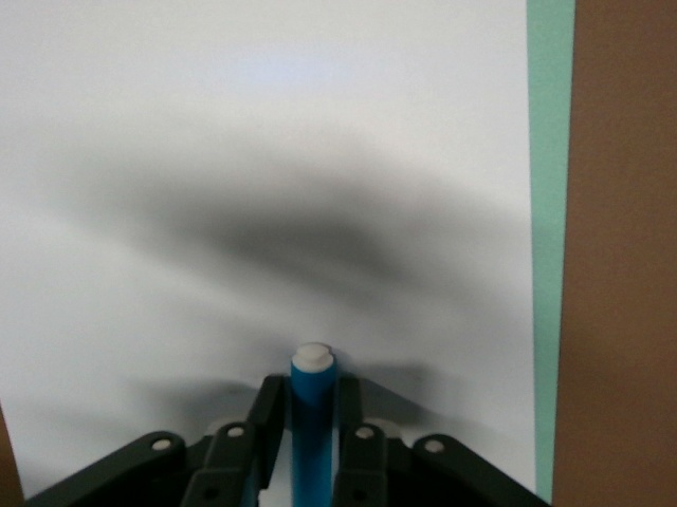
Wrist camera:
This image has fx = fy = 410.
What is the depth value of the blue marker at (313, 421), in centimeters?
Its depth is about 14.6 cm.

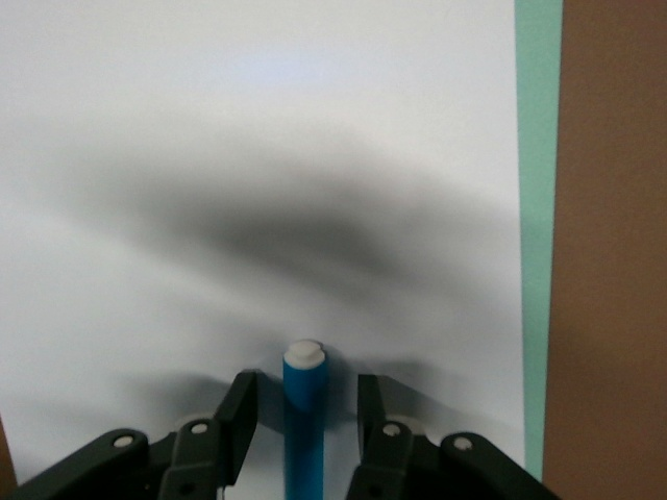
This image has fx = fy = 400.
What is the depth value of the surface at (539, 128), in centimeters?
Its depth is about 14.2 cm.

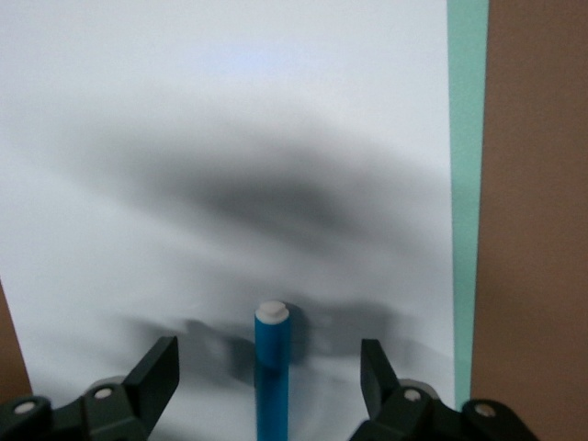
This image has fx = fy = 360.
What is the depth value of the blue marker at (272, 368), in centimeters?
Its depth is about 16.0 cm.

